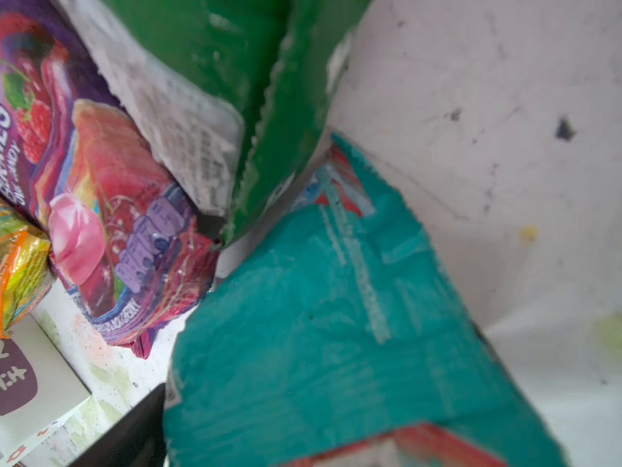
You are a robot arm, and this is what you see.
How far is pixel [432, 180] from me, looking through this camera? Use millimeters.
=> Roughly 86 millimeters
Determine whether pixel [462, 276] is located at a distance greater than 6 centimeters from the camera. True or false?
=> True
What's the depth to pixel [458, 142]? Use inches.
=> Roughly 3.2 inches
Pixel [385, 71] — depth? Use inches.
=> Roughly 3.2 inches
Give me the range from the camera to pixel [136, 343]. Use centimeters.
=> Roughly 14.1 centimeters
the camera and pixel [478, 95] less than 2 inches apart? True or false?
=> False
